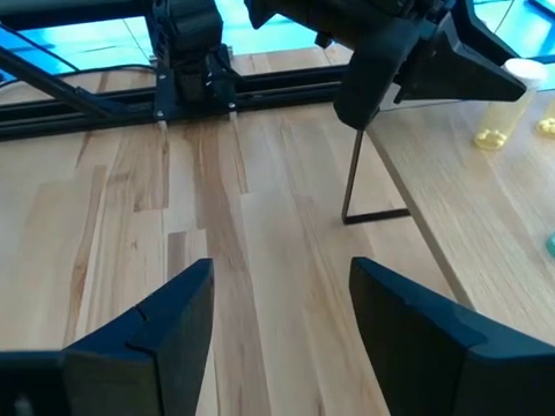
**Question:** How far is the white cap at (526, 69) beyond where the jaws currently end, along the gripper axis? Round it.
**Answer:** roughly 18 centimetres

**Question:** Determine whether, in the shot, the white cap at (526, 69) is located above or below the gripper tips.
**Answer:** above

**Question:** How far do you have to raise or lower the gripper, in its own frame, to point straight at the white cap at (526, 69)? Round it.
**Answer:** 6 centimetres up

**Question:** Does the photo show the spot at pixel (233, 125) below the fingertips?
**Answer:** no

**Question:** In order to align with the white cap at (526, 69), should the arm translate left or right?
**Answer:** right

